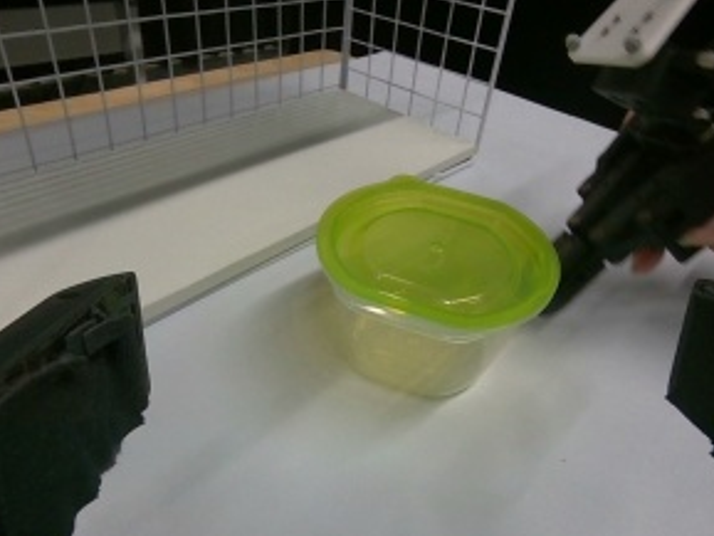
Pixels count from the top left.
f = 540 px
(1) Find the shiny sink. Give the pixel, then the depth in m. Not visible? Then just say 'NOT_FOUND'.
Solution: NOT_FOUND
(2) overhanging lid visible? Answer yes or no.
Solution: yes
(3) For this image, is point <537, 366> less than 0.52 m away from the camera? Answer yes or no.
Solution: yes
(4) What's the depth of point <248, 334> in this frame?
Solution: 0.264 m, roughly.
